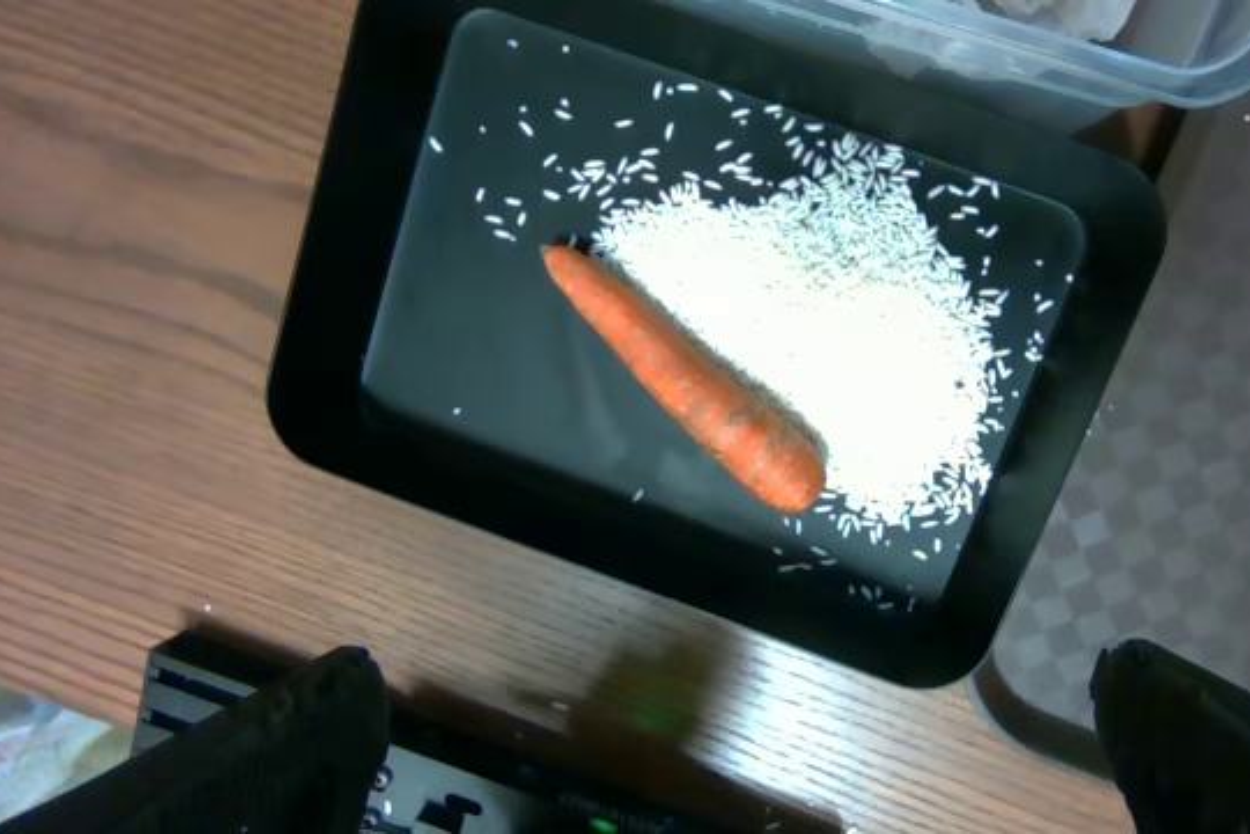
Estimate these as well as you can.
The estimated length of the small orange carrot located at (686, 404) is 13.4 centimeters.
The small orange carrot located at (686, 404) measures 2.5 centimeters across.
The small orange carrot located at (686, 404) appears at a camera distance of 27.1 centimeters.
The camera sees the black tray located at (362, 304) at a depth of 29.1 centimeters.
